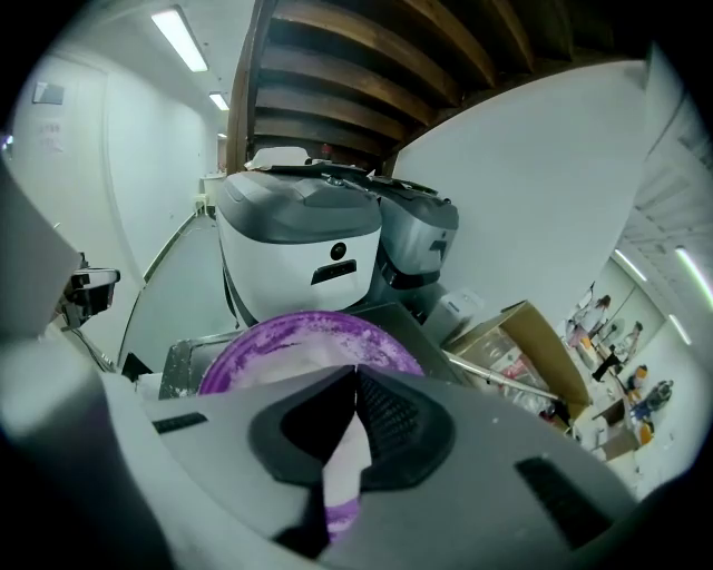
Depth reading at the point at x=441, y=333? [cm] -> The depth is 82.8 cm.
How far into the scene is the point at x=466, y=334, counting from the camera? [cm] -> 75.8 cm or so.
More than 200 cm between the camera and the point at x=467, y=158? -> No.
